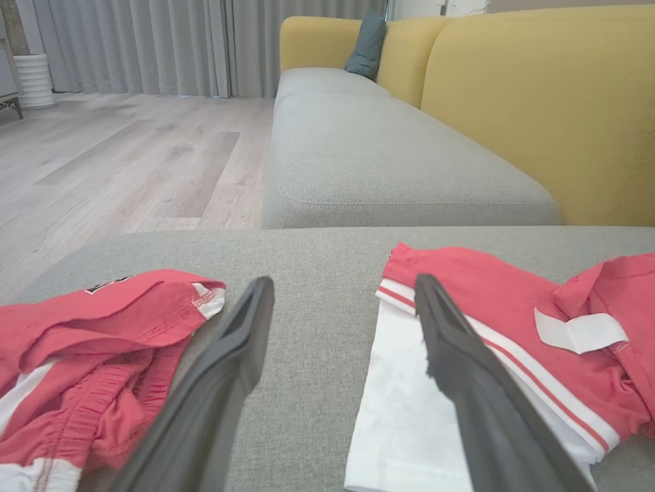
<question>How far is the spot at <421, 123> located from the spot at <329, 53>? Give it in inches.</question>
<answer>About 70.8 in apart.</answer>
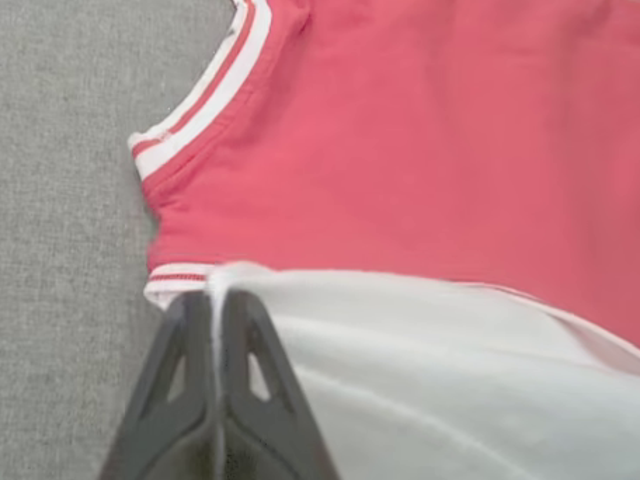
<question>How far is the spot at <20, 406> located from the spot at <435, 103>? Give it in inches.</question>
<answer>About 8.0 in apart.</answer>
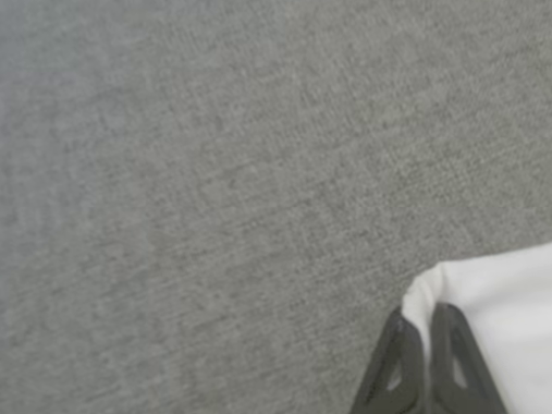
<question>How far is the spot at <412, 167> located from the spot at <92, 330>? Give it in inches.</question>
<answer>About 2.7 in apart.</answer>
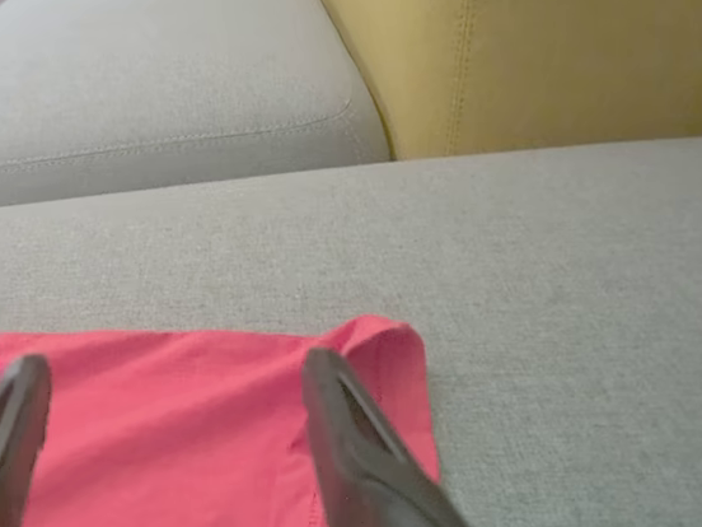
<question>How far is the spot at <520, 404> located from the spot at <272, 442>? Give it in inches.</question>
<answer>About 3.5 in apart.</answer>
